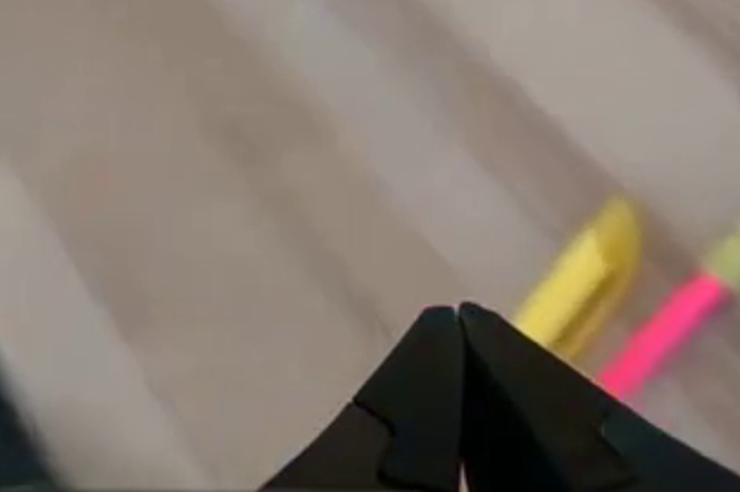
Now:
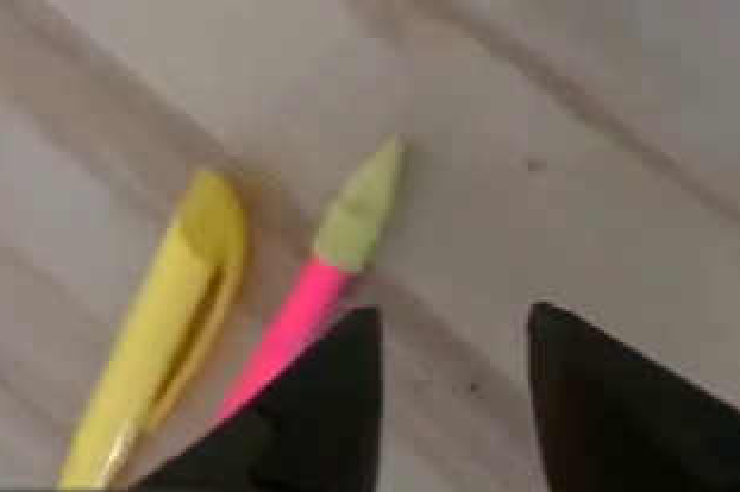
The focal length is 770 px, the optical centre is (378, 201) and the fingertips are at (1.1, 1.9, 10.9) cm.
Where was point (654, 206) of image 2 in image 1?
out of view
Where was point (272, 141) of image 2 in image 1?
[665, 190]
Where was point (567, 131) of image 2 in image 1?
out of view
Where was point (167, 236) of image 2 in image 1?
[573, 245]
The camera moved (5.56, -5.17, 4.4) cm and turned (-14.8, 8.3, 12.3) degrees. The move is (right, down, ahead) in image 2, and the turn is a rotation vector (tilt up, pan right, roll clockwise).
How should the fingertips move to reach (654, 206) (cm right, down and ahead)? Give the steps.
Match in image 1: out of view, so can't triangulate
Estimated depth ≈ 12.8 cm
Right of the camera = (x − centre x) × depth ÷ focal length = (654 − 378) × 12.8 ÷ 770 = 4.6 cm
Down from the camera = (y − centre y) × depth ÷ focal length = (206 − 201) × 12.8 ÷ 770 = 0.1 cm
Offset = (right, down, depth) − fingertips = (4.6, 0.1, 12.8) − (1.1, 1.9, 10.9) = (3.5, -1.8, 1.9) cm
Between the fingers? no
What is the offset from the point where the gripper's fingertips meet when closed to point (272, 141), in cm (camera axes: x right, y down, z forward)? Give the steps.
Match in image 1: (665, 190)
Lens distortion: small
Corrected for the turn = (665, 190) rotated by (14.8, -8.3, -12.3) degrees = (524, -59)
Disparity in x = 524 − 272 = 252 px
Pixels from centre = 524 − 378 = 146 px
Depth = (focal length × move right − pixels from centre × move ahead) ÷ disparity = (770 × 5.56 − 146 × 4.4) ÷ 252 = (4281.2 − 642.4) ÷ 252 = 3638.8 ÷ 252 = 14.4 cm
Right of the camera = (x − centre x) × depth ÷ focal length = (272 − 378) × 14.4 ÷ 770 = -2.0 cm
Down from the camera = (y − centre y) × depth ÷ focal length = (141 − 201) × 14.4 ÷ 770 = -1.1 cm
Offset = (right, down, depth) − fingertips = (-2.0, -1.1, 14.4) − (1.1, 1.9, 10.9) = (-3.1, -3.0, 3.5) cm
Between the fingers? no
